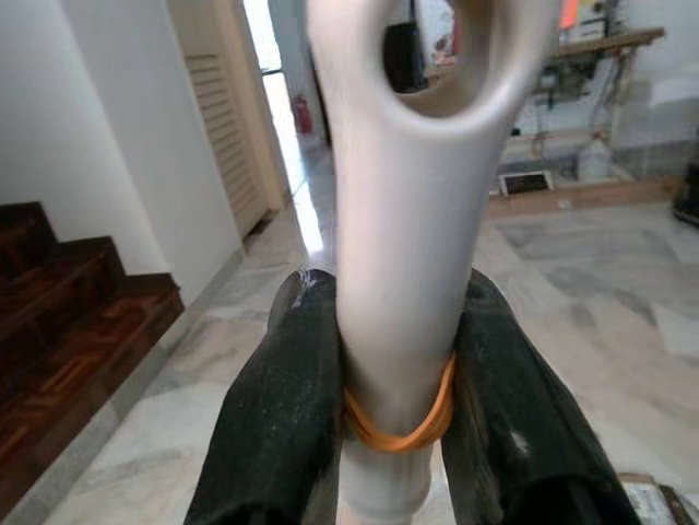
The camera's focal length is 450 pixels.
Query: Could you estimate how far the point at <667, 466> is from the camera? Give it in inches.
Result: 35 in.
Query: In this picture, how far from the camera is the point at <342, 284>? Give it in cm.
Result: 7 cm.
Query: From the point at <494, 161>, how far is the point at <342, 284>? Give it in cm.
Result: 3 cm.
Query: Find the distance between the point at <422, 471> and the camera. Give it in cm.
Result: 9 cm.
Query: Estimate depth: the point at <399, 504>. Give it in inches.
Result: 4 in.
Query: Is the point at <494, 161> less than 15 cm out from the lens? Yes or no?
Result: Yes.
